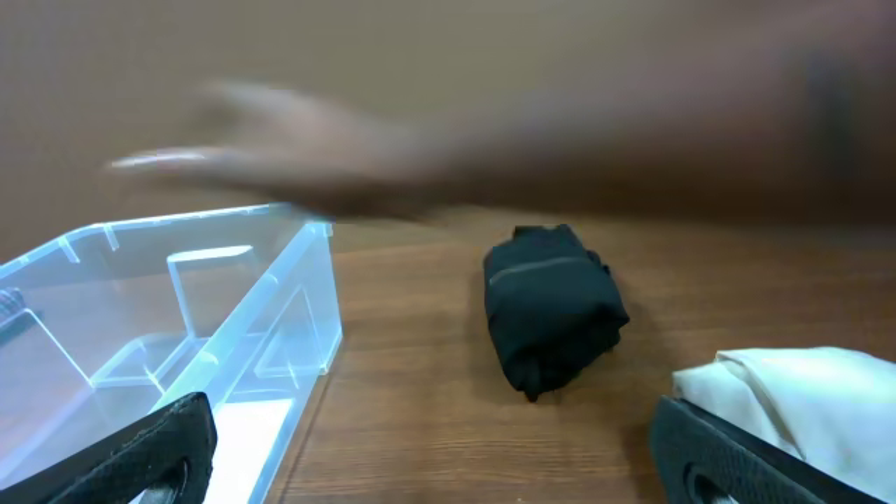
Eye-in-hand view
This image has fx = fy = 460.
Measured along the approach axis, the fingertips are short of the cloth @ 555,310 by 22 cm.
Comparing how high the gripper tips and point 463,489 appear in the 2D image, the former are higher.
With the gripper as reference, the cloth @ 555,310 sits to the right.
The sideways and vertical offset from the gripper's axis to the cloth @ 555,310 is 8 cm to the right and 11 cm down.
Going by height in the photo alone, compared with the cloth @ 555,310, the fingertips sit lower.
